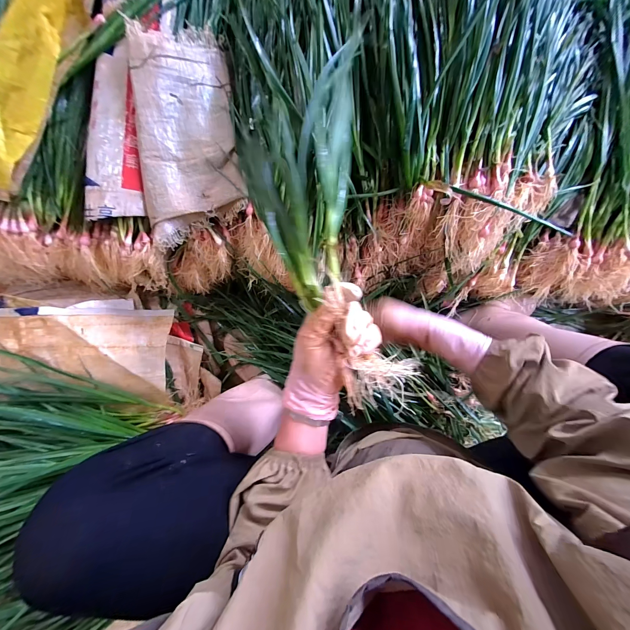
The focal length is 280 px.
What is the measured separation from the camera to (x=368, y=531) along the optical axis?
201mm

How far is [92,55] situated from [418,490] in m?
0.828

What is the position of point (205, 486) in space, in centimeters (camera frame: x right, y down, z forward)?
(-12.3, 19.2, 31.6)

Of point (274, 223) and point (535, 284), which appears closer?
point (274, 223)

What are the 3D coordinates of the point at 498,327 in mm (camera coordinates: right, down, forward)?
(372, 25, 573)

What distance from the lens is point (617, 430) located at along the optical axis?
251 millimetres

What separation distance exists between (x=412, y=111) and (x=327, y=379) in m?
0.427

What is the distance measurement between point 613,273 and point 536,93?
15.77 inches

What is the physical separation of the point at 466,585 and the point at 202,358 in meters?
0.614

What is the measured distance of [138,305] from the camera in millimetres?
652

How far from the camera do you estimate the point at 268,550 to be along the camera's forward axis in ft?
0.689

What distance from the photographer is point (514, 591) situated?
0.494 ft

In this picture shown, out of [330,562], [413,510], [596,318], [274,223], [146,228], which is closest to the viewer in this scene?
[330,562]

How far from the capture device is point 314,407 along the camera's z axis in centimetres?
32.8

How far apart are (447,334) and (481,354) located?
4.6 cm

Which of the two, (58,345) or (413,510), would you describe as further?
(58,345)

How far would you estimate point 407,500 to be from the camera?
0.738 ft

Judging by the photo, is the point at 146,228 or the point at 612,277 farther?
the point at 612,277

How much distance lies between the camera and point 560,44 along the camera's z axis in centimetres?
51.5

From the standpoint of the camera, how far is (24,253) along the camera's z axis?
569mm

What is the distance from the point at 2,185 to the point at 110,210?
0.567ft

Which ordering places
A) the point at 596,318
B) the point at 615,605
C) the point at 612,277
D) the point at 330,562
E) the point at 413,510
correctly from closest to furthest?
the point at 615,605
the point at 330,562
the point at 413,510
the point at 612,277
the point at 596,318

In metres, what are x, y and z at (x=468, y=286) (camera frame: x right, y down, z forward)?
(0.336, -0.063, 0.616)
